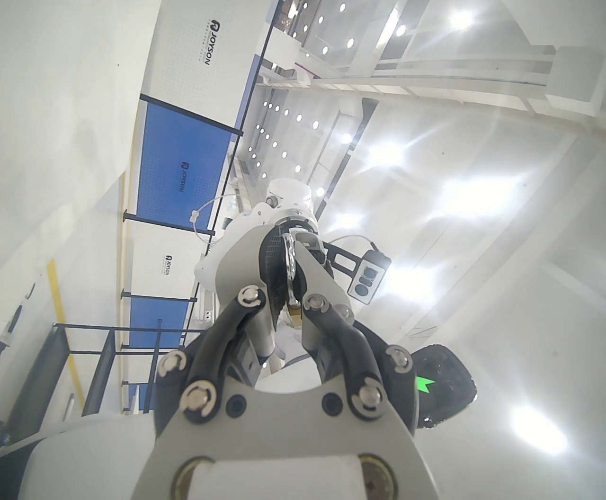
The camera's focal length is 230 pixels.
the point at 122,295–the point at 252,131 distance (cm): 863.2
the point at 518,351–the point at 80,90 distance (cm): 498.0
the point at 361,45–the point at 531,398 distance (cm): 883.7
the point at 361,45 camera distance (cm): 623.2
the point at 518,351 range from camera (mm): 3177
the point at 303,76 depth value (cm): 770.4
